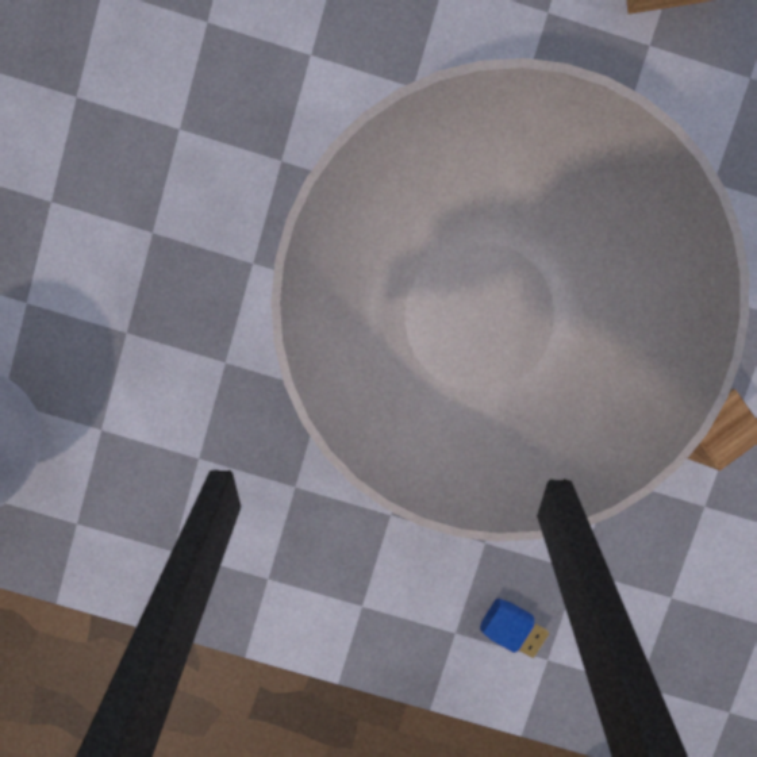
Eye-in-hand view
How far should I advance the hand so its fingertips are level with the point at (550, 23)?
Answer:
16.9 centimeters
how far do I still have to push forward to be even with the plug at pixel (513, 627)
Answer:
3.0 centimeters
gripper axis vs the bowl at pixel (510, 296): inside 2 centimeters? True or false?
Answer:
false
Hey, is the cube at pixel (727, 434) within 37 centimeters of your fingertips right now? True or false?
Answer:
true
